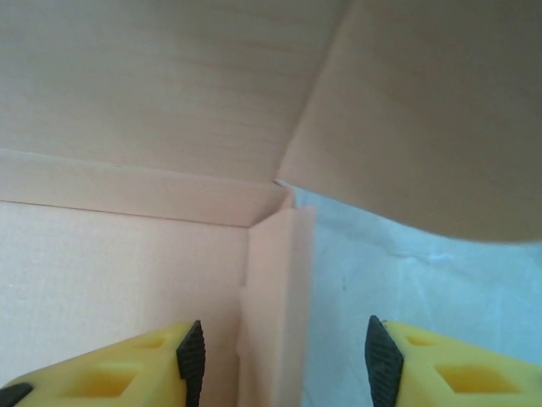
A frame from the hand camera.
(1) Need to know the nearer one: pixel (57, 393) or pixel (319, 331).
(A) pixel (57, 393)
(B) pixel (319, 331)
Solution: (A) pixel (57, 393)
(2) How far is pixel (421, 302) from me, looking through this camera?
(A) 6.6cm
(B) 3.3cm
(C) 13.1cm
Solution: (C) 13.1cm
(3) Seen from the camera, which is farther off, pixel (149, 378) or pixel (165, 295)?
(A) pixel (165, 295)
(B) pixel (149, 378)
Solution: (A) pixel (165, 295)
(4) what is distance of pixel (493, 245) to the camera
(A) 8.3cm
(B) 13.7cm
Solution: (B) 13.7cm
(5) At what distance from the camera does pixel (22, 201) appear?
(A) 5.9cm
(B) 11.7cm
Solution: (B) 11.7cm
